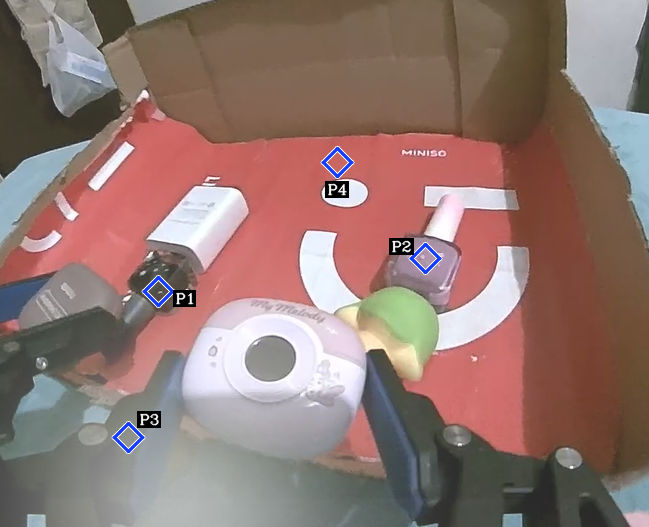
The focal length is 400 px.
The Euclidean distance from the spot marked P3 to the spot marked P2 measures 16.1cm.
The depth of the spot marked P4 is 30.4cm.
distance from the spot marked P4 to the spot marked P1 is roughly 16.8cm
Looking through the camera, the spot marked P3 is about 7.2cm away.
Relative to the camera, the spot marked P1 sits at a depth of 21.3cm.
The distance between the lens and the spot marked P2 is 19.8cm.
